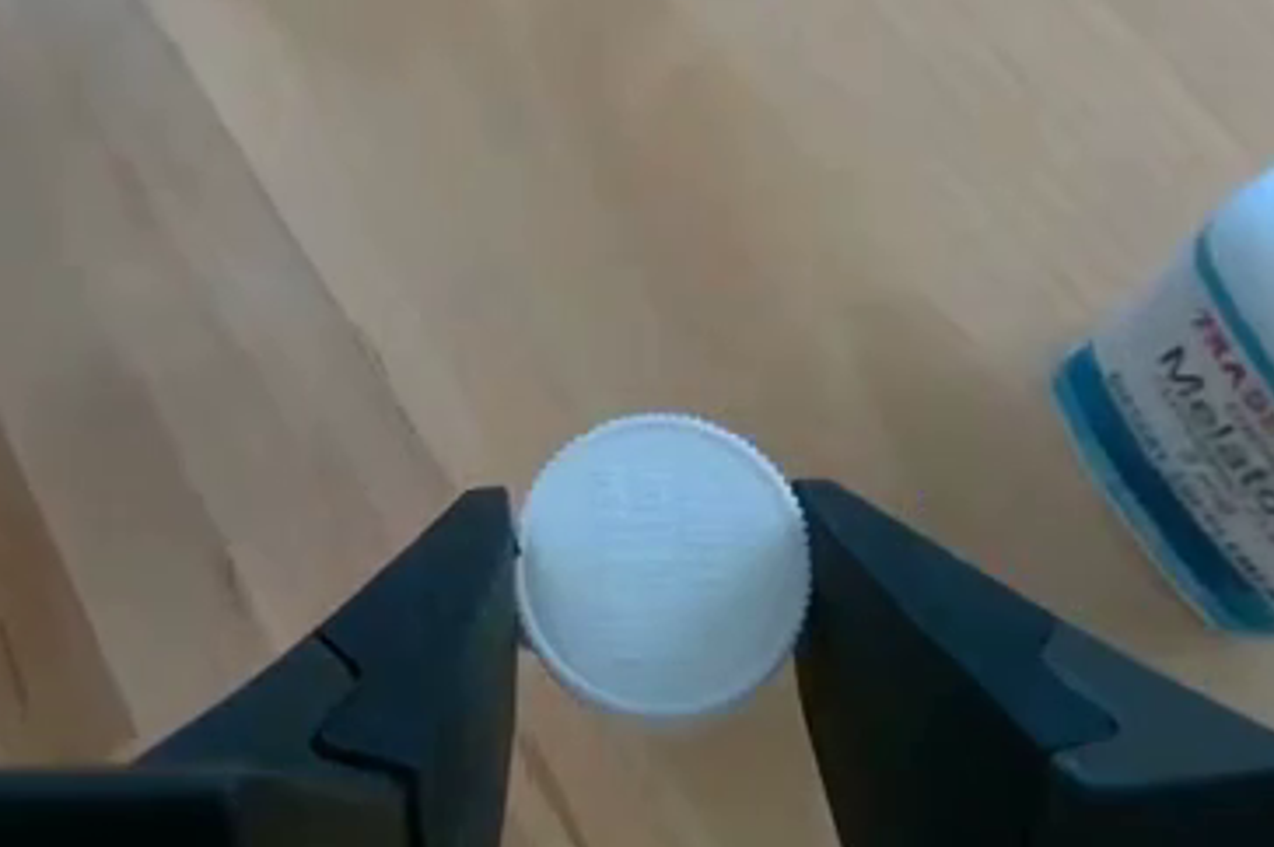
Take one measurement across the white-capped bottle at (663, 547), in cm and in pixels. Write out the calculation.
True size ≈ 2.6 cm
Opposite edges: (663, 414), (663, 719)
Size in pixels = 719 − 414 = 305 px
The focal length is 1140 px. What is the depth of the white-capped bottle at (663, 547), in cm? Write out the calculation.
Depth = focal length × true size / size in pixels = 1140 × 2.6 / 305 = 9.7 cm
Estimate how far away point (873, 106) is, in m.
0.197
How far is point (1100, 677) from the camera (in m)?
0.067
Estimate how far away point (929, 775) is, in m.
0.072
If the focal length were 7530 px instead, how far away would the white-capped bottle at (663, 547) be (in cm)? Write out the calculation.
Depth = focal length × true size / size in pixels = 7530 × 2.6 / 305 = 64.2 cm
